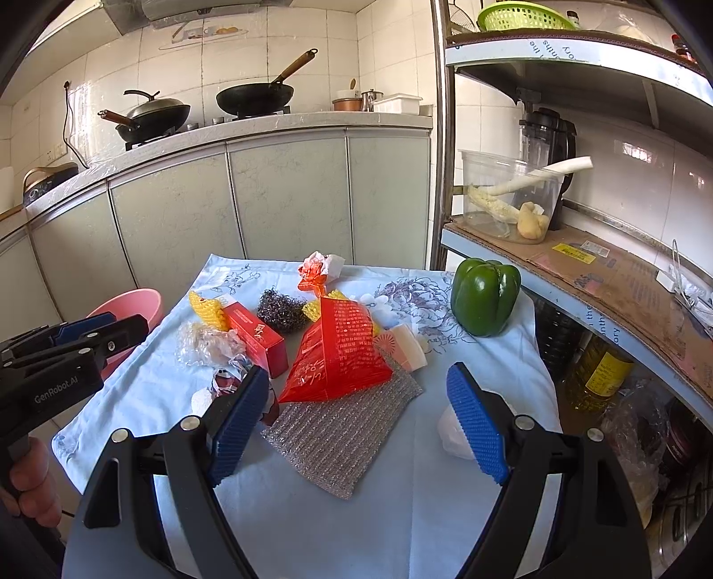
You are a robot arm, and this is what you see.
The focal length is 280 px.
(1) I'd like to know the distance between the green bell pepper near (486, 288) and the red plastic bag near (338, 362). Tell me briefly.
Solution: Approximately 0.179m.
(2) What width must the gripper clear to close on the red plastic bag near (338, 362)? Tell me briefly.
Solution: Probably around 0.081m.
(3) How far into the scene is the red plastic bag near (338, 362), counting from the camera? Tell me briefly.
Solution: Roughly 0.192m.
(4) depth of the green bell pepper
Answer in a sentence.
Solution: It's roughly 0.270m from the lens.
